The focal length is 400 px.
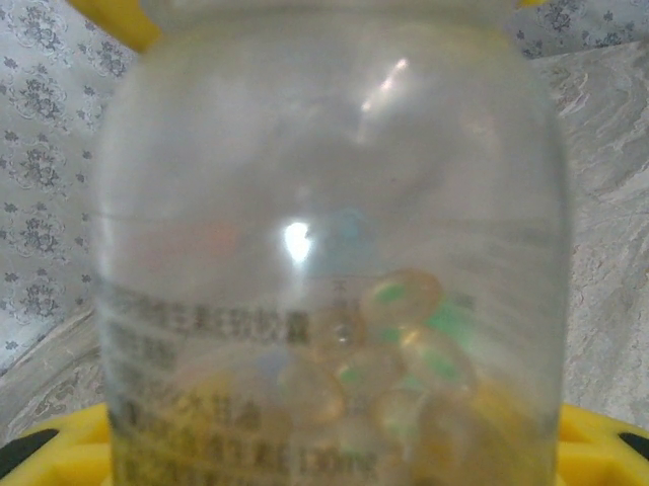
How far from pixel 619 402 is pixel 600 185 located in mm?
202

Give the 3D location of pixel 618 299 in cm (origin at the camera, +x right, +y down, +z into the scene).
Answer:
(19.2, 3.7, 26.2)

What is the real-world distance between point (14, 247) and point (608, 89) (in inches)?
29.03

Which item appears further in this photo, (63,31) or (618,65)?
(63,31)

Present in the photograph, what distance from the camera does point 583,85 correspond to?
0.473 metres

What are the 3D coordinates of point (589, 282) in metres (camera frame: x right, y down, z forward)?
(0.184, 0.028, 0.279)

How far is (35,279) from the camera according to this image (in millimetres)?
514

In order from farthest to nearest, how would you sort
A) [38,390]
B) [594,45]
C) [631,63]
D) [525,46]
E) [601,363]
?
[525,46]
[594,45]
[631,63]
[38,390]
[601,363]

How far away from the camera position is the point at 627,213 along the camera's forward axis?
311mm

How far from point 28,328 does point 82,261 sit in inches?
4.14

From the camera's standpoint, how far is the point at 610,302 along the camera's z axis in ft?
0.862

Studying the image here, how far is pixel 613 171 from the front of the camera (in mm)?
351

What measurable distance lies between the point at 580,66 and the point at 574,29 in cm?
12.6

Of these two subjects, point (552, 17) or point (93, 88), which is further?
point (552, 17)

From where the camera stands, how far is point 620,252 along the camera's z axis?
28.8 centimetres

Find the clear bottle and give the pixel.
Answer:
(335, 203)

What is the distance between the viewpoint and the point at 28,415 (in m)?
0.405

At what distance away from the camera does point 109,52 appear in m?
0.560
